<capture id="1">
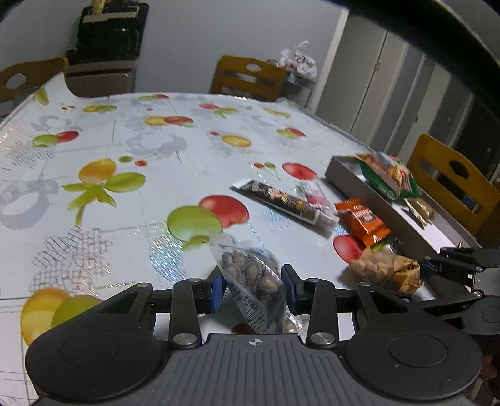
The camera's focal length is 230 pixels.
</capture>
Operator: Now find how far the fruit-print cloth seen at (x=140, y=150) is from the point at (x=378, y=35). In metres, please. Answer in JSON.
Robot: {"estimate_m": 2.83}
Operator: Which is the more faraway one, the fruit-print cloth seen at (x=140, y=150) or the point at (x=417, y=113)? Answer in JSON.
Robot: {"estimate": "point at (x=417, y=113)"}
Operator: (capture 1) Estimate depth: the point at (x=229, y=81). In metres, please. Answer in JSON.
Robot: {"estimate_m": 1.33}
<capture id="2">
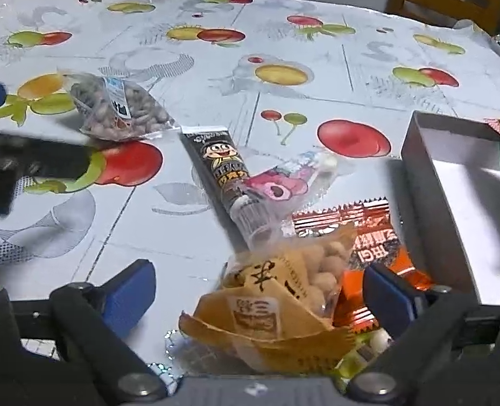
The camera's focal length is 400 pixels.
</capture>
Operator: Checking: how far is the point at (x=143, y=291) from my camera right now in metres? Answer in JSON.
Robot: {"estimate_m": 0.12}
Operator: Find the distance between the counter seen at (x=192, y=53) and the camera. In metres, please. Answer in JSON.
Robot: {"estimate_m": 0.43}
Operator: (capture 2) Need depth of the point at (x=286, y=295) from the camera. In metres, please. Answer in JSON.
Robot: {"estimate_m": 0.12}
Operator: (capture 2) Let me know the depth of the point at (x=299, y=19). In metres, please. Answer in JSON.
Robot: {"estimate_m": 0.58}
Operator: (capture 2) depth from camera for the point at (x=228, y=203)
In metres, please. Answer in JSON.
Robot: {"estimate_m": 0.22}
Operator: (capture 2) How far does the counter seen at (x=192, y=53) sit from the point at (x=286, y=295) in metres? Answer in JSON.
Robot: {"estimate_m": 0.38}
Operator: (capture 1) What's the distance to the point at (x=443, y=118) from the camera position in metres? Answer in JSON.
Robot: {"estimate_m": 2.55}
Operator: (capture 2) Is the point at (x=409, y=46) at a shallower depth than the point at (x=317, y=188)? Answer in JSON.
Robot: {"estimate": false}
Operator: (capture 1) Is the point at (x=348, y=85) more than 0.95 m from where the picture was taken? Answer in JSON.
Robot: {"estimate": true}
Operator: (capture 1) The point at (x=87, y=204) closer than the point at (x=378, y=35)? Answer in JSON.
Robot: {"estimate": true}
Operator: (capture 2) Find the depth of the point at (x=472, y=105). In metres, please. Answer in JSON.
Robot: {"estimate_m": 0.39}
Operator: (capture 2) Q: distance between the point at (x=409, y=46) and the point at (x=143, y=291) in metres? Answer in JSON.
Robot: {"estimate_m": 0.55}
